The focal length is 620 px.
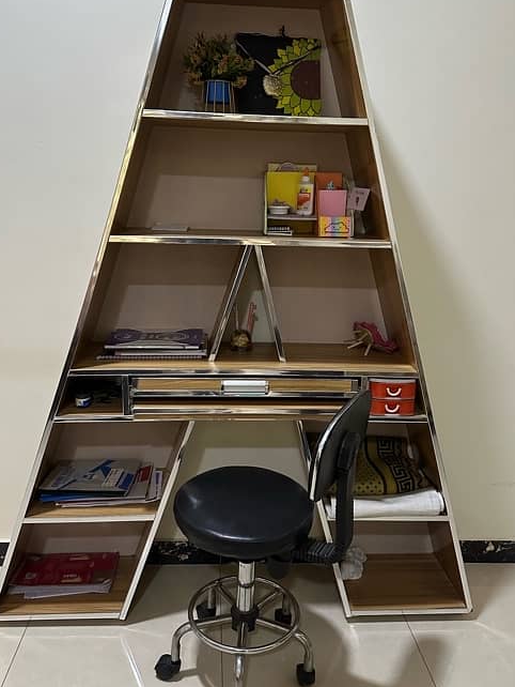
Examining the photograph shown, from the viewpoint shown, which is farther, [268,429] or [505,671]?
[268,429]

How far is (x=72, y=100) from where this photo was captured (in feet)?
6.56

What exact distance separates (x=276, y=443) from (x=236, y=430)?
0.51ft

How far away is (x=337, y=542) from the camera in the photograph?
1630 mm

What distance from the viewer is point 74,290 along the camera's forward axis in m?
2.14

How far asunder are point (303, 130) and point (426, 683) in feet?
5.74

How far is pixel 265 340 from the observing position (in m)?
2.23

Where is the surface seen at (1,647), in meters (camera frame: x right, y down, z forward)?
(-0.79, 0.93, 1.96)

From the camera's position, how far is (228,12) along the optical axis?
6.54ft

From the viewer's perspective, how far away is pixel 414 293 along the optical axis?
2.21m

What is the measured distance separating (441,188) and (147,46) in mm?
1097

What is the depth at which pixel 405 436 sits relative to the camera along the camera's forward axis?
235cm

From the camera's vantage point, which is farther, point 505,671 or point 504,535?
point 504,535

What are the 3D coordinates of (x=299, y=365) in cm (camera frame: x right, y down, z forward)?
(13, 7, 195)

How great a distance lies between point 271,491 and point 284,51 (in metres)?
1.37

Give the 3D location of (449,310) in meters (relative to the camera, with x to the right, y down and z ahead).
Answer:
(0.69, -0.12, 2.23)

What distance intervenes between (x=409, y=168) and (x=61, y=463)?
1.62 metres

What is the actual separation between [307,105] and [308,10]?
0.36m

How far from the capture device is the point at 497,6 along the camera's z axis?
2.01 metres

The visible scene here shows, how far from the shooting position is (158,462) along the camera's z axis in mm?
2314
